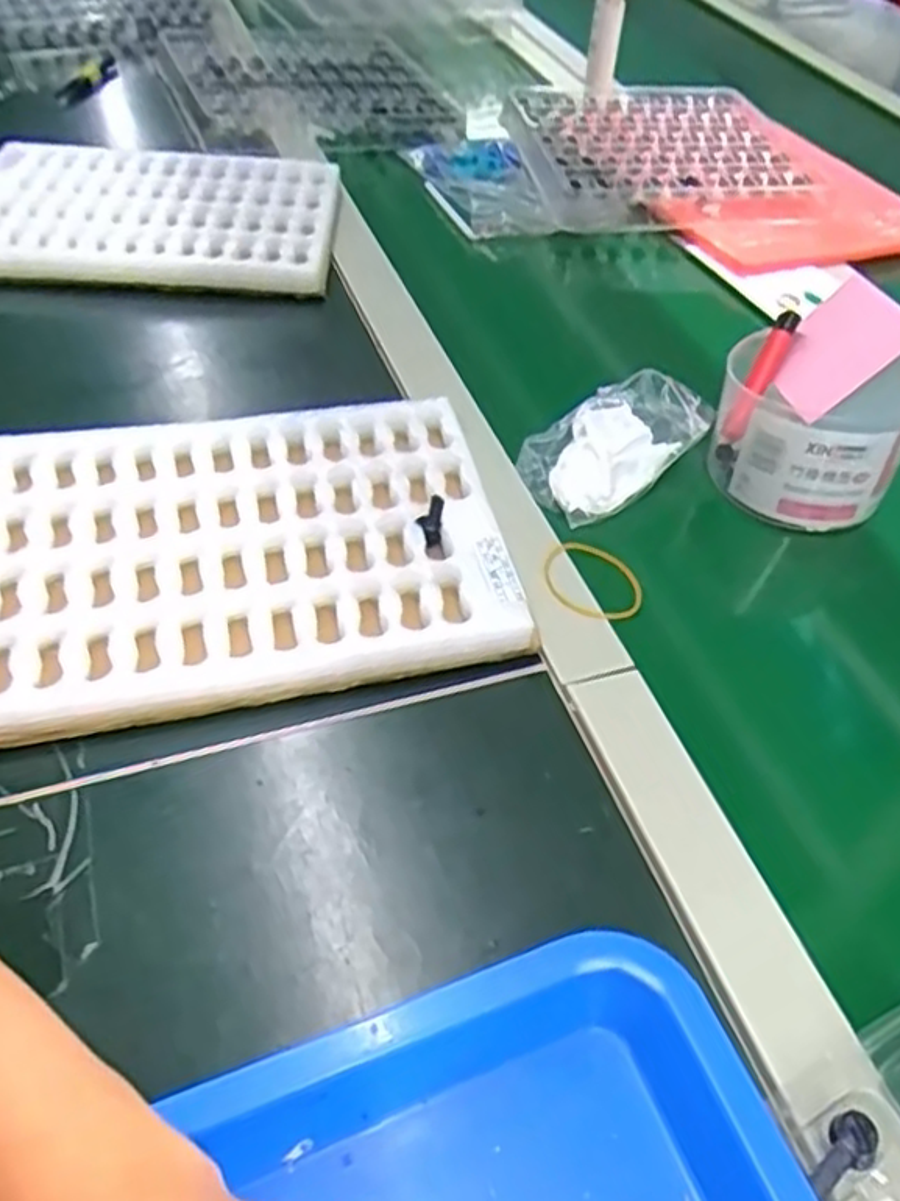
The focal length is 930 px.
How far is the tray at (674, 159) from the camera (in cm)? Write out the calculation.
Edges: (526, 169), (805, 171)
Physical span ≈ 26.3 cm
Span in pixels = √((805 - 526)² + (171 - 169)²) = 279 px
Depth = focal length · physical span / span in pixels = 930 · 26.3 / 279 = 87.7 cm
